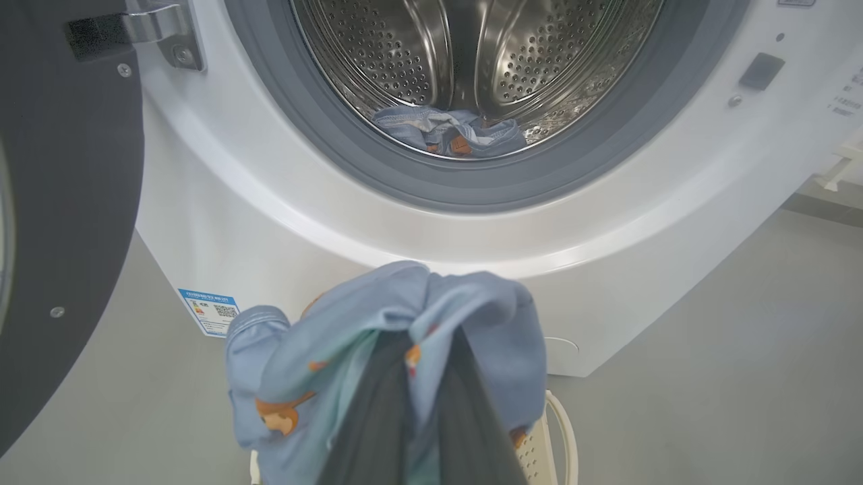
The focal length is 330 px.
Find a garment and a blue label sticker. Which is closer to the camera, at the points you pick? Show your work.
Garment: at (495, 142), depth: about 31.7 cm
Blue label sticker: at (214, 308), depth: about 38.7 cm
Depths: 31.7 < 38.7
Closer: garment
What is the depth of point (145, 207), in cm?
28.1
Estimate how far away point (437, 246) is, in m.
0.329
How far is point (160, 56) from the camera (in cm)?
20.2
